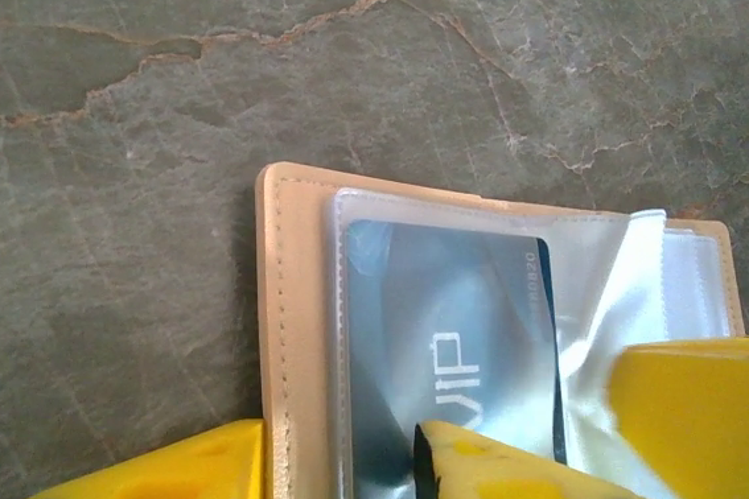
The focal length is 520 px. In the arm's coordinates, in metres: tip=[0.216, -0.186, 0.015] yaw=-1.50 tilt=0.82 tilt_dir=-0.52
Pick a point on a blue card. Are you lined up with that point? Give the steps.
Blue card: at (453, 337)
Spot straight below the gripper: (347, 450)
Gap right in the image ≈ 0.021 m
Gap up in the image ≈ 0.021 m
Image right, in the arm's axes = (cos(yaw), sin(yaw)) = (cos(-1.50), sin(-1.50)) = (0.071, -0.997)
Image up, in the arm's axes = (-sin(yaw), cos(yaw)) = (0.997, 0.071)
Move = gap right · image right + gap up · image up = 0.021 · (0.071, -0.997) + 0.021 · (0.997, 0.071) = (0.022, -0.019) m
New position = tip + move = (0.216, -0.186) + (0.022, -0.019) = (0.238, -0.205) m
Length of the move = √(0.022² + (-0.019)²) = 0.029 m
Lined up (within 0.02 m)? 0.029 ≥ 0.02, so no
